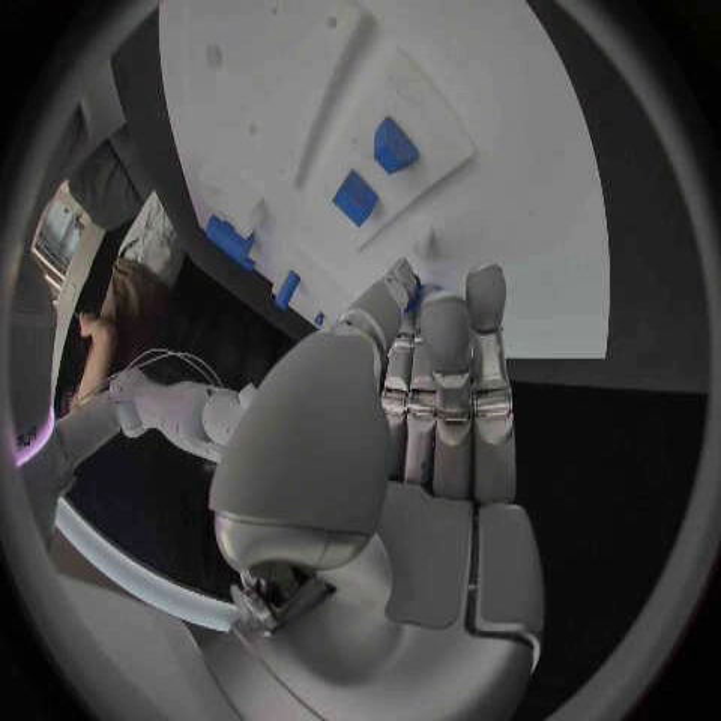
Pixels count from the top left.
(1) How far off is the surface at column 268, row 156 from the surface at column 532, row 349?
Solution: 10.0 in
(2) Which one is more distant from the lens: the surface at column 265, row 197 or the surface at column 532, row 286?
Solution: the surface at column 265, row 197
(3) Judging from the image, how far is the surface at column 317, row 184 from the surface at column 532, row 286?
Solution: 6.1 in
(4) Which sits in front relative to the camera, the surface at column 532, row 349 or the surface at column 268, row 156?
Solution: the surface at column 268, row 156
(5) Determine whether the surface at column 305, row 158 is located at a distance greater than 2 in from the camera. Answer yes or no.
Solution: yes
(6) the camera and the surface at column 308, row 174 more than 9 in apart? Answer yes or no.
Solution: no
